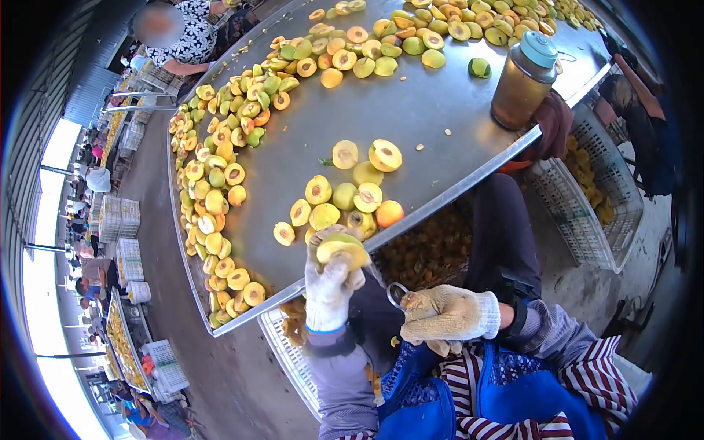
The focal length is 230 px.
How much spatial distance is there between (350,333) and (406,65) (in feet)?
2.087

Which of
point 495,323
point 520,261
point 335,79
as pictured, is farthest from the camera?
point 335,79

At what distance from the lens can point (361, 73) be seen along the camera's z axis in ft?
1.647

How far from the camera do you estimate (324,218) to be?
462 mm

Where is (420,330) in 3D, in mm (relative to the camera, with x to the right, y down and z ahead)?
(79, 120, 209)

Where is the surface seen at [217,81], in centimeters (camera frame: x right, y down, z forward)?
(-64.0, -67.6, 81.8)

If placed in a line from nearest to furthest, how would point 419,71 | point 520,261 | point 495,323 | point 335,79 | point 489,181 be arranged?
point 495,323
point 520,261
point 489,181
point 419,71
point 335,79

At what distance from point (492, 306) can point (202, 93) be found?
118.1cm

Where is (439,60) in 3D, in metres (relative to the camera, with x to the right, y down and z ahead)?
(0.240, -0.406, 0.438)

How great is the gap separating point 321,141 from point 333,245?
1.178ft

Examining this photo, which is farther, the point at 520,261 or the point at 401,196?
the point at 401,196

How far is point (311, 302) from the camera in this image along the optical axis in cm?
27.9

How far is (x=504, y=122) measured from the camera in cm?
37.7

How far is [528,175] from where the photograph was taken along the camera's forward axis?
0.660 metres

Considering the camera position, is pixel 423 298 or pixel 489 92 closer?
pixel 423 298

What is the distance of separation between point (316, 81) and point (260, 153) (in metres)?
0.277

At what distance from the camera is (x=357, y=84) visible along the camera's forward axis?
52.9 cm

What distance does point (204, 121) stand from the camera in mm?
802

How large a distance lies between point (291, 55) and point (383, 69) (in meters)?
0.295

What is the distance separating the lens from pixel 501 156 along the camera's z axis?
13.70 inches

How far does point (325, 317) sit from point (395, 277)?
467mm

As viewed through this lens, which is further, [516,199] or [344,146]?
[344,146]

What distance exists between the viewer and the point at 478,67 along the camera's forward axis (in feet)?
1.299
